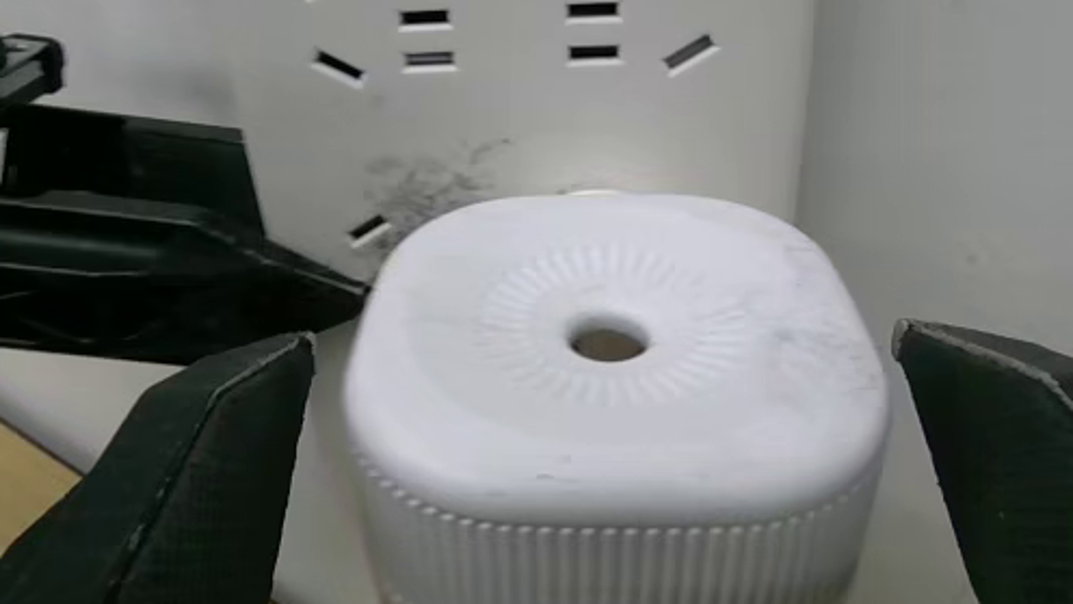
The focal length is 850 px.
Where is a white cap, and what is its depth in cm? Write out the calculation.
Pixel: (615, 399)
Edge pixels: (362, 474), (877, 474)
Size in the image = 877 - 362 = 515 px
Physical size ≈ 5.0 cm
Depth = focal length * physical size / size in the image = 850 * 5.0 / 515 = 8.3 cm
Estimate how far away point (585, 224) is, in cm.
10.9
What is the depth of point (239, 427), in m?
0.077
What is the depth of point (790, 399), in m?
0.084
